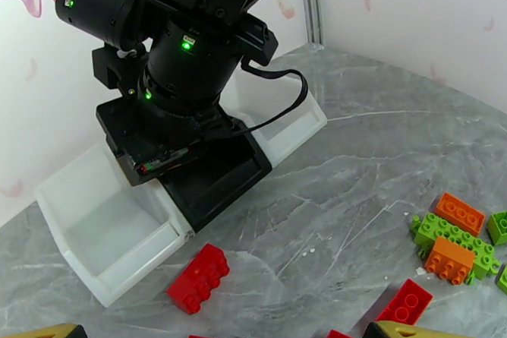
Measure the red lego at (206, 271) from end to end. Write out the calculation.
True size ≈ 6.6 cm
Opposite edges: (178, 306), (223, 252)
Apparent size = √((223 − 178)² + (306 − 252)²) = 70 px
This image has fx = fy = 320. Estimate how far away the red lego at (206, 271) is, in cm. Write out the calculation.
Depth = focal length × true size / apparent size = 320 × 6.6 / 70 = 30.2 cm
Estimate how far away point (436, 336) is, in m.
0.07
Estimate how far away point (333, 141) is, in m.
0.43
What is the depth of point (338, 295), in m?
0.27
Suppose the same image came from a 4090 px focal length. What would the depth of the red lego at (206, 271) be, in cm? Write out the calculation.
Depth = focal length × true size / apparent size = 4090 × 6.6 / 70 = 385.6 cm
